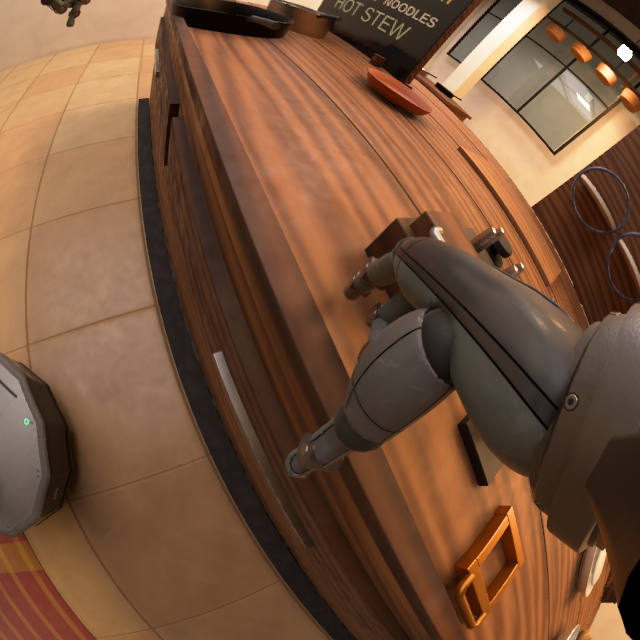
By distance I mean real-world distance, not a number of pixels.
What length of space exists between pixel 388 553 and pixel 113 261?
1.273m

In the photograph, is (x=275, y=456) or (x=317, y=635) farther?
(x=317, y=635)

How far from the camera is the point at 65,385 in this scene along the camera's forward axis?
0.688 meters

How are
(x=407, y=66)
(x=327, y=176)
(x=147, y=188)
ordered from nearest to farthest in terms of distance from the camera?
(x=327, y=176), (x=407, y=66), (x=147, y=188)

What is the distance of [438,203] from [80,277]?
4.138 ft

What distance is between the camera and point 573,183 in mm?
741

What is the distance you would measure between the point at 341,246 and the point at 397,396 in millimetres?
222

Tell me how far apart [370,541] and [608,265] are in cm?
136.0

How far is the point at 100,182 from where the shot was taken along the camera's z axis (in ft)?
3.259

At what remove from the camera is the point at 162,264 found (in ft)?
3.176

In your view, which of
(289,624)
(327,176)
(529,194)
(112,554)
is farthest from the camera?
(529,194)

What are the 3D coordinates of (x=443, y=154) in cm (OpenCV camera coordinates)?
(33.2, -44.5, 60.6)

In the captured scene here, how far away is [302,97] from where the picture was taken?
40.6 cm

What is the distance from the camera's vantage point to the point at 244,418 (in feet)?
1.260

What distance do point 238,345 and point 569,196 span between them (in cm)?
150.5

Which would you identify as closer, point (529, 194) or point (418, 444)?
point (418, 444)

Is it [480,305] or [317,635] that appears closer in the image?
[480,305]

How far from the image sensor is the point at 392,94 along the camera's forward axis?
56.3cm

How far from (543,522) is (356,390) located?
1.796 feet

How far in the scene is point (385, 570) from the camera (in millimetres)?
207

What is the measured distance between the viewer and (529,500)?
0.937 feet

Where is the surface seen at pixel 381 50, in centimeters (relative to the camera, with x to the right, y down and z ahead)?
(29.9, -130.8, 87.4)

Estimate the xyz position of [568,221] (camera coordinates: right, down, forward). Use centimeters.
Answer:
(118.2, -46.8, 88.9)
